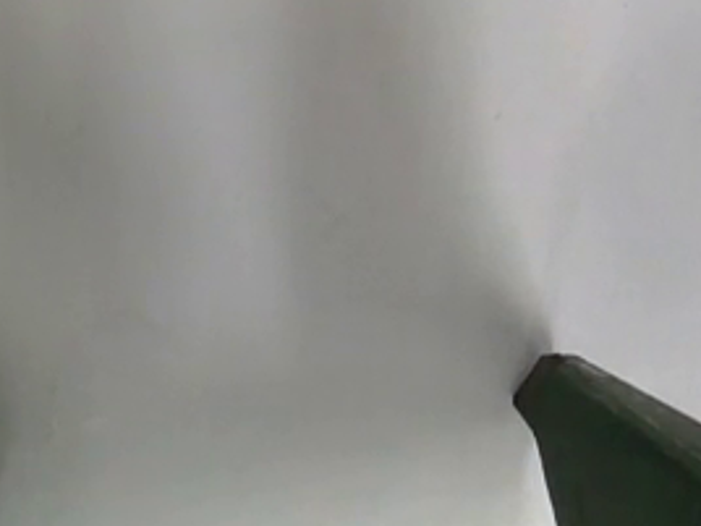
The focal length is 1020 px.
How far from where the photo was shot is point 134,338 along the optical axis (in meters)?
0.149

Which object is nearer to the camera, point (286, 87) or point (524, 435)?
point (286, 87)

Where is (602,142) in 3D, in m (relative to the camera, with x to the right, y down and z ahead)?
(0.037, -0.018, 0.156)

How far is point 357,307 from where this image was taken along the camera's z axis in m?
0.154

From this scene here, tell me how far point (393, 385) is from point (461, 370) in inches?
0.43

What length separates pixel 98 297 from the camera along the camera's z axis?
146 mm

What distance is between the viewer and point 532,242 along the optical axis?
0.516 feet

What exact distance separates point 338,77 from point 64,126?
3.9 cm

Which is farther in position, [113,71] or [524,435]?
[524,435]

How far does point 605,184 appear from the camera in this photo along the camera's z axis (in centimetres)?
15.8

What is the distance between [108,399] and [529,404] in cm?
6.3

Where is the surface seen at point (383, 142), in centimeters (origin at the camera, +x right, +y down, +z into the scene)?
(0.5, -1.7, 14.9)

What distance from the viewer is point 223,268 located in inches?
5.83

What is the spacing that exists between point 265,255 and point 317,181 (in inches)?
0.52

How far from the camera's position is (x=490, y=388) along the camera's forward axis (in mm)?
162

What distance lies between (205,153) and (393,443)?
5.4 cm

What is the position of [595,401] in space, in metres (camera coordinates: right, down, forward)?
(0.030, 0.017, 0.129)

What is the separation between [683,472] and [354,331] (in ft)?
0.201

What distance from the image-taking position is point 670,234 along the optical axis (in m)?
0.162

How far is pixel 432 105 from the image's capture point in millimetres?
149
